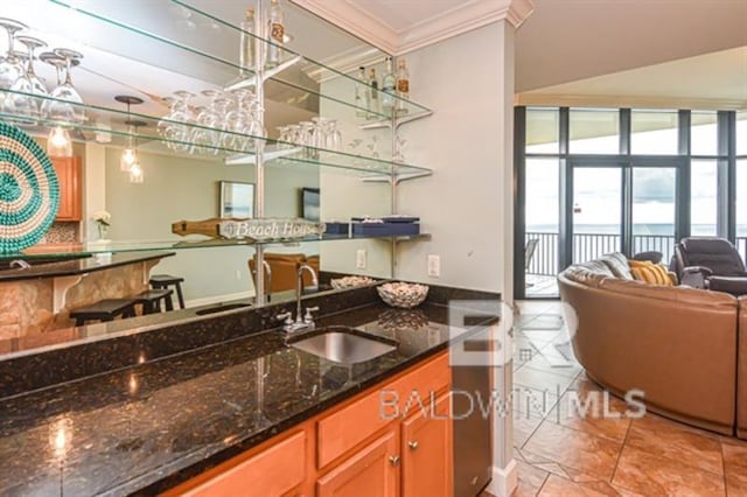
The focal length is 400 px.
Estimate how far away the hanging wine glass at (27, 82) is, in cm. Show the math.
Edge pixels: (35, 38), (21, 122)
Physical size ≈ 24.2 cm
Size in the image = √((35 - 21)² + (122 - 38)²) = 85 px
Depth = focal length × physical size / size in the image = 400 × 24.2 / 85 = 113.9 cm
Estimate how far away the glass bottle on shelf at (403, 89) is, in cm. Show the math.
Edge pixels: (402, 58), (402, 114)
Physical size ≈ 32.4 cm
Size in the image = 114 - 58 = 56 px
Depth = focal length × physical size / size in the image = 400 × 32.4 / 56 = 231.4 cm
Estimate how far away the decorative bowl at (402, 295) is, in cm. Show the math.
Edge pixels: (376, 290), (428, 296)
Physical size ≈ 28.2 cm
Size in the image = √((428 - 376)² + (296 - 290)²) = 52 px
Depth = focal length × physical size / size in the image = 400 × 28.2 / 52 = 216.9 cm
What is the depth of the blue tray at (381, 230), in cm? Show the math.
Edge pixels: (351, 230), (419, 230)
Physical size ≈ 35.8 cm
Size in the image = 419 - 351 = 68 px
Depth = focal length × physical size / size in the image = 400 × 35.8 / 68 = 210.6 cm
